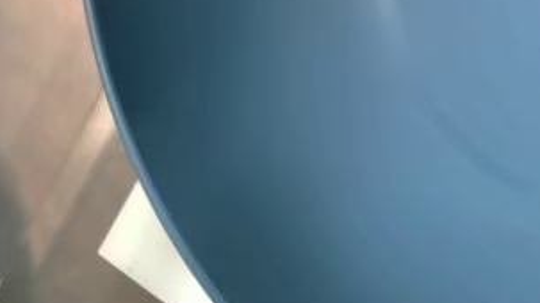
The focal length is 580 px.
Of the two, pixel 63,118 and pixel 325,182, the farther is pixel 63,118.
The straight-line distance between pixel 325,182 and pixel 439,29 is 5 cm.
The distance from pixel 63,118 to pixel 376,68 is 10 cm.
